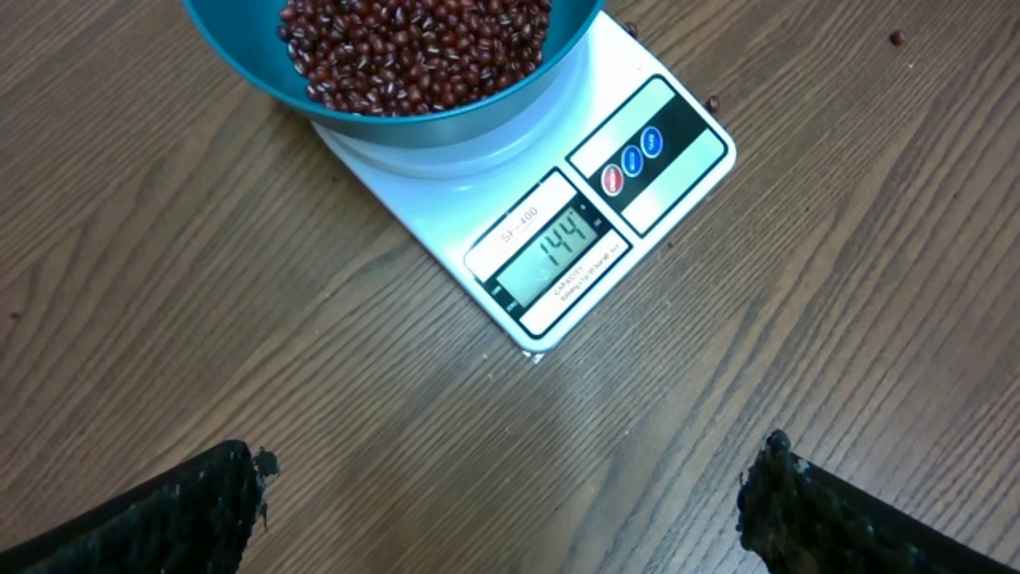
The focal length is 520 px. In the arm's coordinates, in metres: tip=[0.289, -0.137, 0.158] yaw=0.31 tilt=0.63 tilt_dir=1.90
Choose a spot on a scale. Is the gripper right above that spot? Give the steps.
Scale: at (539, 206)
Going straight down, the gripper lands at: (514, 414)
Error right in the image: about 0.012 m
Error up in the image: about 0.101 m
Image right, in the arm's axes = (cos(yaw), sin(yaw)) = (cos(0.31), sin(0.31)) = (0.952, 0.305)
Image up, in the arm's axes = (-sin(yaw), cos(yaw)) = (-0.305, 0.952)
Move = error right * image right + error up * image up = 0.012 * (0.952, 0.305) + 0.101 * (-0.305, 0.952) = (-0.019, 0.100) m
Goal = tip + move = (0.289, -0.137) + (-0.019, 0.100) = (0.270, -0.037) m
Length of the move = sqrt((-0.019)^2 + 0.100^2) = 0.102 m
Lined up (within 0.02 m)? 0.102 >= 0.02, so no
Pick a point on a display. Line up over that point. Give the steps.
Display: at (558, 246)
Going straight down, the gripper lands at: (514, 414)
Error right in the image: about 0.021 m
Error up in the image: about 0.082 m
Image right, in the arm's axes = (cos(yaw), sin(yaw)) = (cos(0.31), sin(0.31)) = (0.952, 0.305)
Image up, in the arm's axes = (-sin(yaw), cos(yaw)) = (-0.305, 0.952)
Move = error right * image right + error up * image up = 0.021 * (0.952, 0.305) + 0.082 * (-0.305, 0.952) = (-0.005, 0.084) m
Goal = tip + move = (0.289, -0.137) + (-0.005, 0.084) = (0.284, -0.053) m
Length of the move = sqrt((-0.005)^2 + 0.084^2) = 0.084 m
Lined up to begin with (within 0.02 m)? 0.084 >= 0.02, so no
